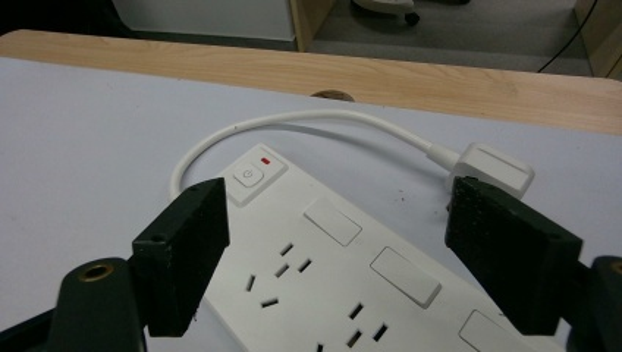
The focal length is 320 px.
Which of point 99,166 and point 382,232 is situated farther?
point 99,166

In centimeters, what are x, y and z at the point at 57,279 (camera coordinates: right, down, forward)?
(-15.2, 6.3, 19.0)

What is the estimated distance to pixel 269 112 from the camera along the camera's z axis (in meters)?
0.27

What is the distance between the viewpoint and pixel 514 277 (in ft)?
0.25

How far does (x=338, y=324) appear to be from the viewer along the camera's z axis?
0.439ft

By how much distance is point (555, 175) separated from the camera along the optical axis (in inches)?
7.78

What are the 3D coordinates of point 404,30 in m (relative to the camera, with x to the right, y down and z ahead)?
(0.461, -0.716, 1.561)

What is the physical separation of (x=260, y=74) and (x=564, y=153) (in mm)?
276

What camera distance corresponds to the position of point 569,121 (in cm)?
25.2

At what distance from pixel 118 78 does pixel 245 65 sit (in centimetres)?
13.3

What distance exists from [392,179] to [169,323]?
167mm

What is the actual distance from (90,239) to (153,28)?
1680mm

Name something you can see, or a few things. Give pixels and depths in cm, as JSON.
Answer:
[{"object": "white power strip", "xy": [345, 279], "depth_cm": 14.5}, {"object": "plug", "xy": [493, 166], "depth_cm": 16.4}]

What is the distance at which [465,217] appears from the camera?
9.4 centimetres

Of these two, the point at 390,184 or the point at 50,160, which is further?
the point at 50,160

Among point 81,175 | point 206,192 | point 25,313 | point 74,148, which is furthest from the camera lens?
point 74,148

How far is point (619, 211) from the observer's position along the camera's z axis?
178 mm

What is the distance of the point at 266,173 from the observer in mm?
190
